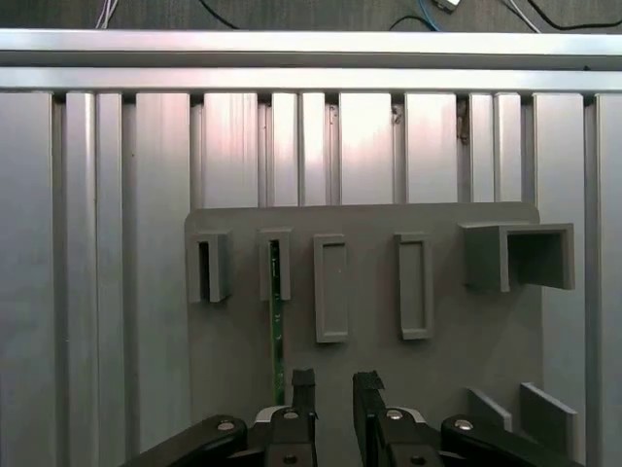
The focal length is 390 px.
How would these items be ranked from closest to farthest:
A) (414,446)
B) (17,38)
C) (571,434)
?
(414,446), (571,434), (17,38)

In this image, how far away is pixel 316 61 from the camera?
23.0 centimetres

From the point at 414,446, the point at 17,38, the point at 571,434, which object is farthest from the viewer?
the point at 17,38

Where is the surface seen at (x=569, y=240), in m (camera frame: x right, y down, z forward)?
(0.126, 0.001, 0.186)

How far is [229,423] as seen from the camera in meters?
0.116

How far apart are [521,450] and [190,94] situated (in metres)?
0.227

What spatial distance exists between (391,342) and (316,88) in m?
0.155

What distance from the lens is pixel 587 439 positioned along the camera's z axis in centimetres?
23.5

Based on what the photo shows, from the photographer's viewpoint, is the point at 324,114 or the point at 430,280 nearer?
the point at 430,280

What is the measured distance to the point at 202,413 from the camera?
21.8cm

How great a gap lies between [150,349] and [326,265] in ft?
0.377

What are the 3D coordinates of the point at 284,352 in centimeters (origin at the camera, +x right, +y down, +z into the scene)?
(-1.4, 6.4, 21.8)

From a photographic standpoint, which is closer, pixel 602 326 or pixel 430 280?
pixel 430 280

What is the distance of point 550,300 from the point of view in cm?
23.2

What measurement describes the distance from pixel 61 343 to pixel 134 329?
43 mm

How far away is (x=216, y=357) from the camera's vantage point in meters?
0.219

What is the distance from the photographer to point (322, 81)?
228mm

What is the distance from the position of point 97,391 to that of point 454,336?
0.692ft

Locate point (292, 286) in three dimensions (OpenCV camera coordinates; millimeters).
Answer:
(-10, 27, 218)

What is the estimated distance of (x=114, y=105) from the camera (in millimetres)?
225

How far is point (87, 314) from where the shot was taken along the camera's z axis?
0.224 m

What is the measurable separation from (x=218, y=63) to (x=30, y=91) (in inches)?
4.38

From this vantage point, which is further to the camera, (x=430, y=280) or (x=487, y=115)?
(x=487, y=115)
